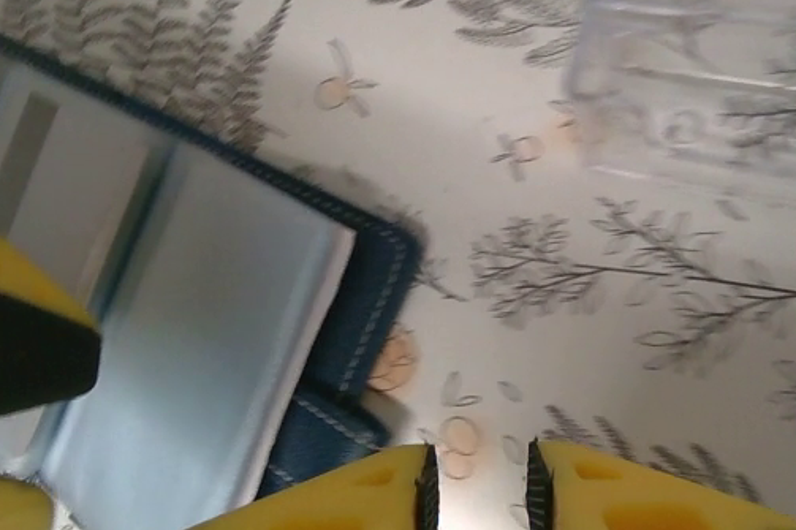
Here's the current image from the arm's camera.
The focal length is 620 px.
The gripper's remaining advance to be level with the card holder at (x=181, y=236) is 6.3 centimetres.
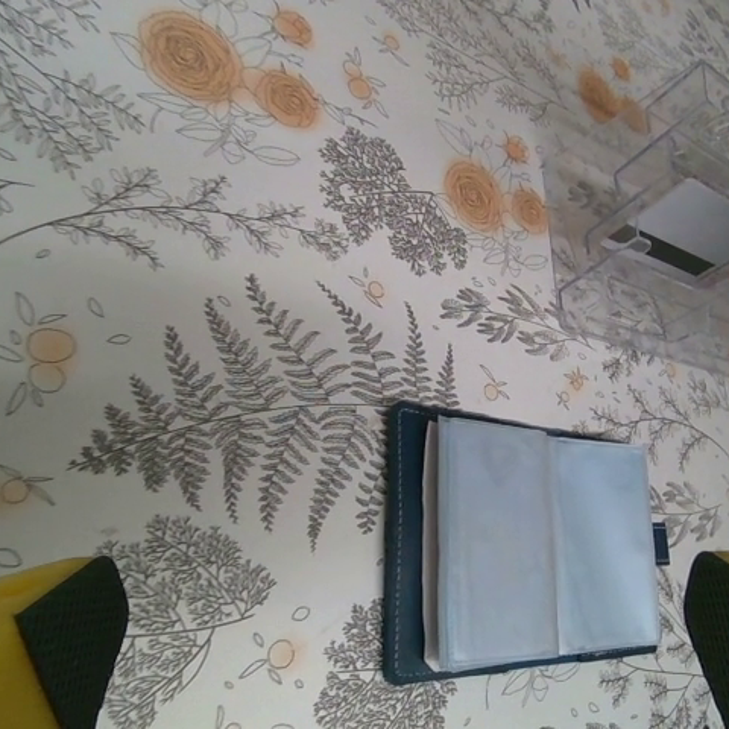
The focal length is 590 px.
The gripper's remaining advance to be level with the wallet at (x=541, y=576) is 11.6 centimetres.
